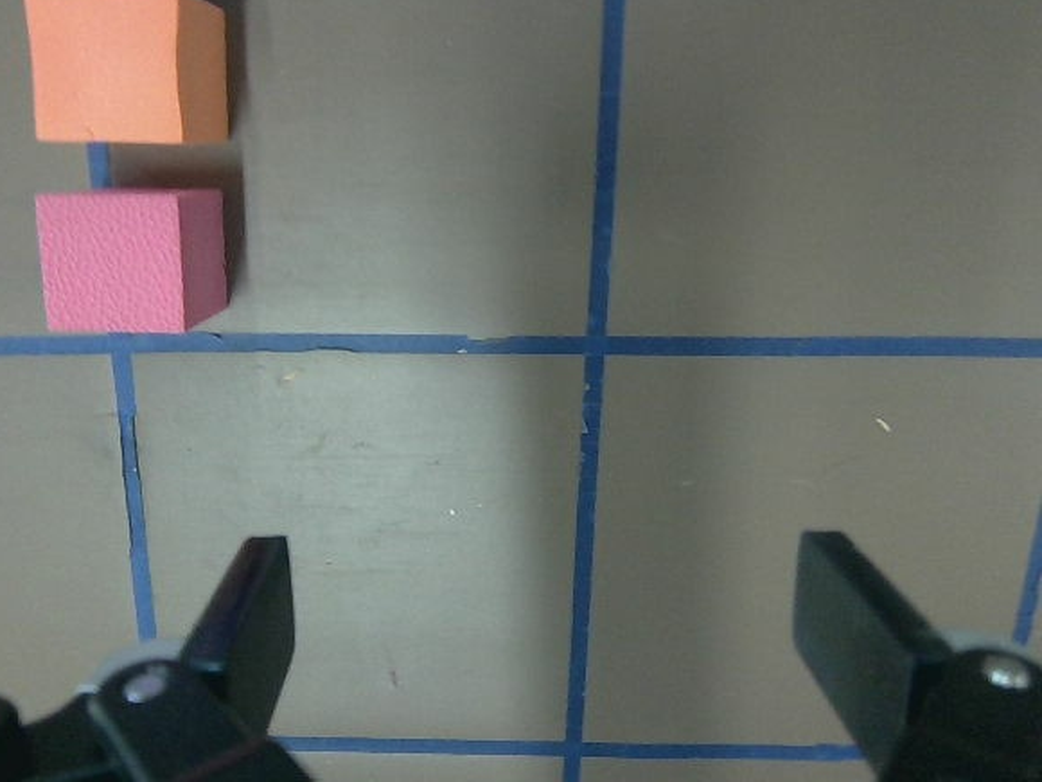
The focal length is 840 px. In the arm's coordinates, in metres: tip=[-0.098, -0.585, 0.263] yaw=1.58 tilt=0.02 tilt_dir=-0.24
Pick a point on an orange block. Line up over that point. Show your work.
Orange block: at (130, 62)
Where the gripper would land: (520, 305)
Offset right in the image ≈ -0.155 m
Offset up in the image ≈ 0.111 m
Image right, in the arm's axes = (cos(yaw), sin(yaw)) = (cos(1.58), sin(1.58)) = (-0.009, 1.000)
Image up, in the arm's axes = (-sin(yaw), cos(yaw)) = (-1.000, -0.009)
Move = offset right × image right + offset up × image up = -0.155 × (-0.009, 1.000) + 0.111 × (-1.000, -0.009) = (-0.110, -0.156) m
New position = tip + move = (-0.098, -0.585) + (-0.110, -0.156) = (-0.208, -0.741) m
Length of the move = √((-0.110)² + (-0.156)²) = 0.191 m
Lined up to begin with (within 0.02 m)? 0.191 ≥ 0.02, so no
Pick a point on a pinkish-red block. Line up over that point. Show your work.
Pinkish-red block: at (130, 256)
Where the gripper would land: (520, 305)
Offset right in the image ≈ -0.165 m
Offset up in the image ≈ 0.034 m
Image right, in the arm's axes = (cos(yaw), sin(yaw)) = (cos(1.58), sin(1.58)) = (-0.009, 1.000)
Image up, in the arm's axes = (-sin(yaw), cos(yaw)) = (-1.000, -0.009)
Move = offset right × image right + offset up × image up = -0.165 × (-0.009, 1.000) + 0.034 × (-1.000, -0.009) = (-0.033, -0.165) m
New position = tip + move = (-0.098, -0.585) + (-0.033, -0.165) = (-0.131, -0.750) m
Length of the move = √((-0.033)² + (-0.165)²) = 0.168 m
Lined up to begin with (within 0.02 m)? 0.168 ≥ 0.02, so no
